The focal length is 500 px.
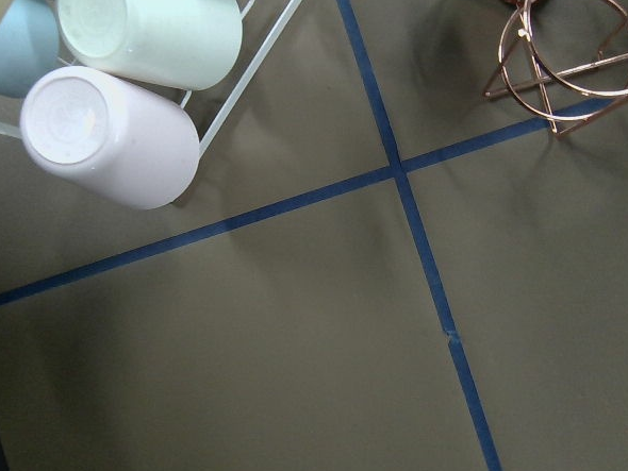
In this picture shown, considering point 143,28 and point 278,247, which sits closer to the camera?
point 143,28

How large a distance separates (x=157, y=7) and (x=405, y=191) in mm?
217

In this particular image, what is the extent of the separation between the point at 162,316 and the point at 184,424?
9.1cm

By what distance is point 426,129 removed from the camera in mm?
381

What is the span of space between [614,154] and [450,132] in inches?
4.73

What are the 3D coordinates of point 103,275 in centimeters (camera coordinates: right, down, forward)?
(-17.7, 3.4, 41.8)

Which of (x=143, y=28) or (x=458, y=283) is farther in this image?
(x=458, y=283)

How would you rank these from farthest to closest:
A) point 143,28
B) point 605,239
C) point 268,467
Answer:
point 268,467 → point 605,239 → point 143,28

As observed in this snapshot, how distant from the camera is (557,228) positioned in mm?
369

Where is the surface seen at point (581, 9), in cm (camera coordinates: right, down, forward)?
(20.0, -17.0, 36.6)

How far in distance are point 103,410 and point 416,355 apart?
0.264 meters

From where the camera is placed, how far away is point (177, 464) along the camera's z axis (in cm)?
41.0

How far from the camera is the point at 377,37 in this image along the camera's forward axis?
386mm

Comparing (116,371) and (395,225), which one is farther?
(116,371)

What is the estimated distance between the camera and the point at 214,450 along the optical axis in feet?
1.330

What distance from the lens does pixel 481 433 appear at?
377mm

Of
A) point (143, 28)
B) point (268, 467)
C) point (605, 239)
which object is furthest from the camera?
point (268, 467)

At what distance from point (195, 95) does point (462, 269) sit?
0.255m

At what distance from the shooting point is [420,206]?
38.2cm

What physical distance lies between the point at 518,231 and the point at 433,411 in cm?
15.3

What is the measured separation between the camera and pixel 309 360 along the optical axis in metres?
0.395

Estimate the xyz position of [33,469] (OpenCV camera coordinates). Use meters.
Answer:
(-0.241, 0.202, 0.427)

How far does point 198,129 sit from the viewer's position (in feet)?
1.325
